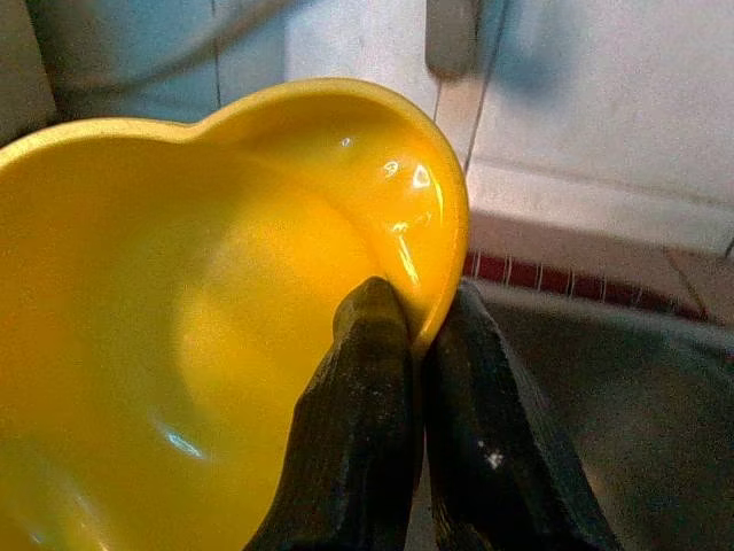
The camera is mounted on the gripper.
Prompt: What depth does the camera see the surface at (538, 150) at?
Response: I'd estimate 0.320m.

Prompt: Between the surface at (497, 380) and the surface at (505, 272), which is further from where the shot was taken?
Response: I'd go with the surface at (505, 272).

Prompt: I need to know: is the surface at (120, 520) nearer the camera than the surface at (718, 71) is? Reply YES or NO.
Response: YES.

Prompt: What depth does the camera see the surface at (704, 63) at?
Response: Approximately 0.275m.

Prompt: distance from camera to the surface at (73, 130)?
Response: It's 0.082m away.

